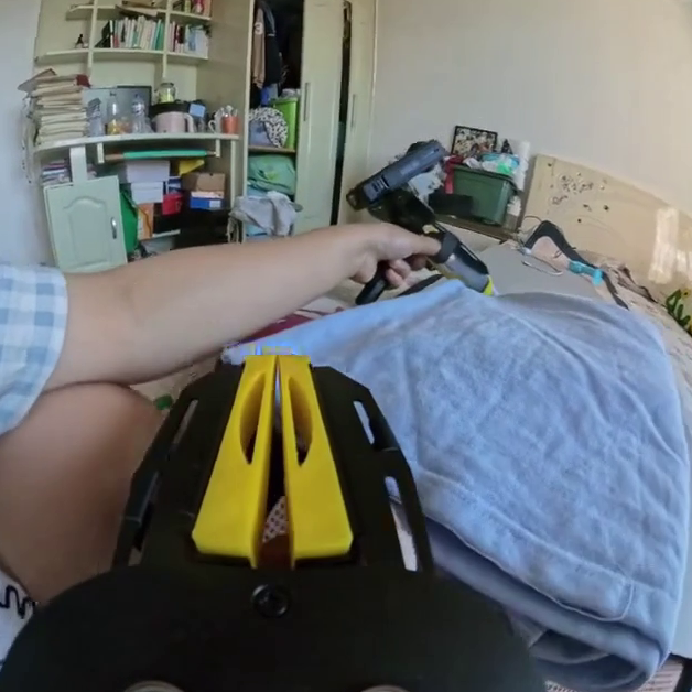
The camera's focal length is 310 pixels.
Which of point (197, 316) and point (72, 208) is at the greater distance from the camera? Answer in JSON.
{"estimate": "point (72, 208)"}

Which of point (474, 142) and point (238, 101) is at the greater distance from the camera? Answer in JSON.
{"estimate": "point (474, 142)"}

Which of point (293, 185) and point (259, 123) is at the greater distance from the camera? Answer in JSON.
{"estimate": "point (293, 185)"}

I'm wondering how far point (238, 101) is from point (208, 204). Give it in metres. Round it. Answer in JSON.
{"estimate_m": 0.7}

